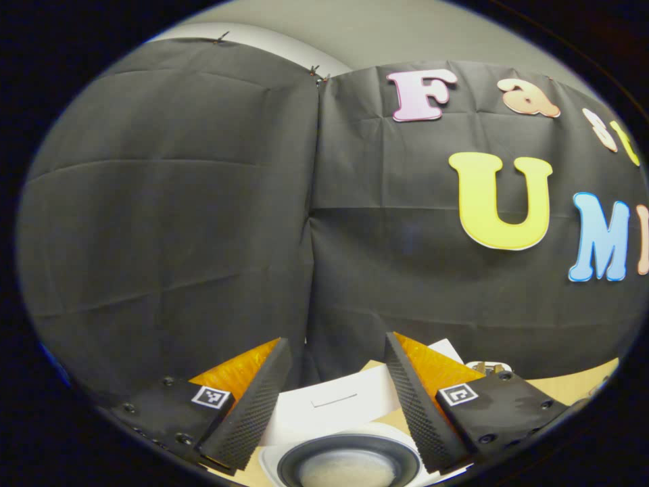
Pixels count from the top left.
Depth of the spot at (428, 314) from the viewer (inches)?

It's 23.7 in away.

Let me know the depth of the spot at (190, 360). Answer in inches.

Approximately 19.9 in.

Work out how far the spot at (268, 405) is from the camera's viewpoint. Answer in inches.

Roughly 3.2 in from the viewpoint.

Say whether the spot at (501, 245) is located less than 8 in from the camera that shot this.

No

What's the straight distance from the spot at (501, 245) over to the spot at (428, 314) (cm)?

33.6 cm or so.

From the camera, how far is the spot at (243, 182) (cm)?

It's roughly 65.6 cm from the lens.

